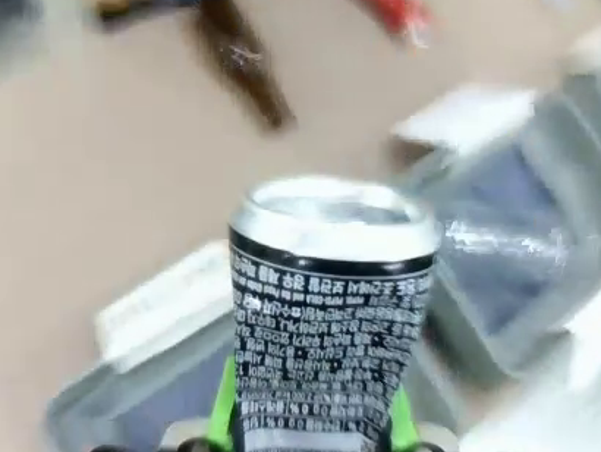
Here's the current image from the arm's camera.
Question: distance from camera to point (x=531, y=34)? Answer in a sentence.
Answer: From the lens, point (x=531, y=34) is about 74.8 centimetres away.

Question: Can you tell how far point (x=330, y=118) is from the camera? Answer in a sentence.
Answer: Along the camera's viewing axis, point (x=330, y=118) is 59.2 centimetres out.

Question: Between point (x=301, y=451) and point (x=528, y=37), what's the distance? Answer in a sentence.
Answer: Point (x=301, y=451) and point (x=528, y=37) sit about 80.6 centimetres from each other.

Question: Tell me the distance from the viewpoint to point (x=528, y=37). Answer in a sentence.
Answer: In this image, the depth of point (x=528, y=37) is roughly 74.6 centimetres.

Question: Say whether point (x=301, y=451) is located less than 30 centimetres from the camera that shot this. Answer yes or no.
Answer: yes

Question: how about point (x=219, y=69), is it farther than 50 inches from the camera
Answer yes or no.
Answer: no

